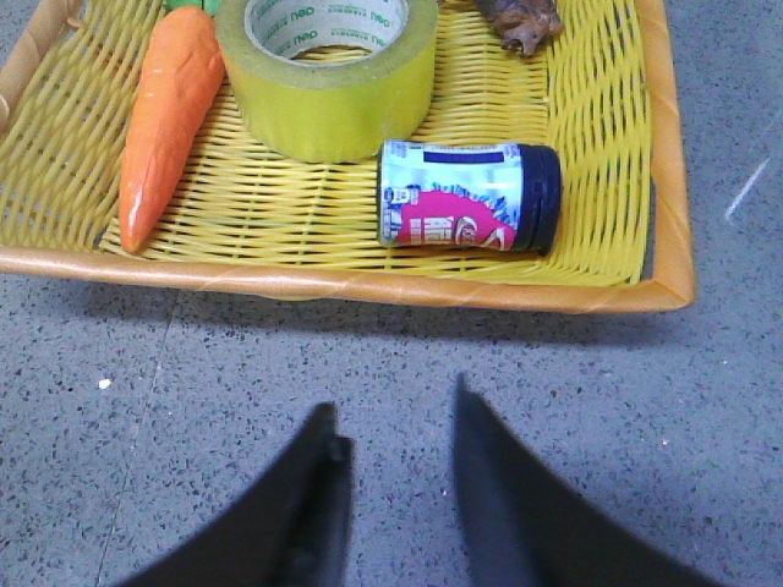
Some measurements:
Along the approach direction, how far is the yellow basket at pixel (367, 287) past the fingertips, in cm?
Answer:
10.3 cm
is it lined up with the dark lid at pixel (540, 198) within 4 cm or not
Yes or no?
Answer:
No
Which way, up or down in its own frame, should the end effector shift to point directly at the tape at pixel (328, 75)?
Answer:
Up
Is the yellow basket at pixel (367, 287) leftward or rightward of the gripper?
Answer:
Left
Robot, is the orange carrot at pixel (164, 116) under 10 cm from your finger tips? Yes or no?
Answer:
No
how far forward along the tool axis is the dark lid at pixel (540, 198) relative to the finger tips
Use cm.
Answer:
15.2 cm
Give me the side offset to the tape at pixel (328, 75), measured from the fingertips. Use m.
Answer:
0.032 m left
